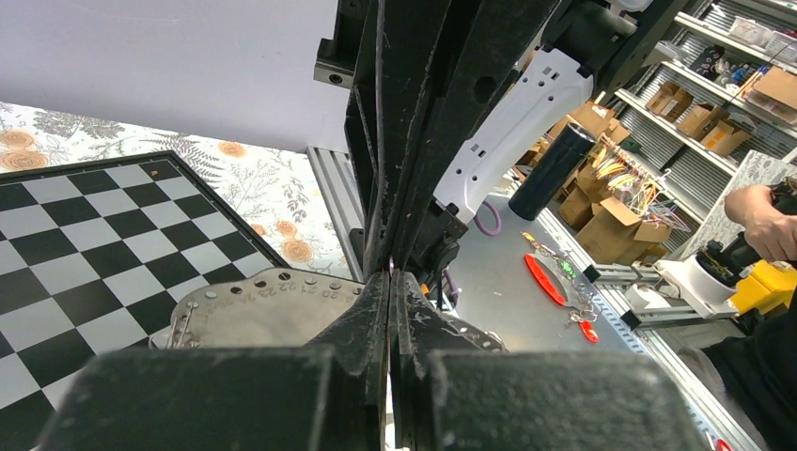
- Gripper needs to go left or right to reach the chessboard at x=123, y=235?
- Left for the chessboard at x=123, y=235.
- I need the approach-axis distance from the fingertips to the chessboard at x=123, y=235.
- Estimated 166 mm.
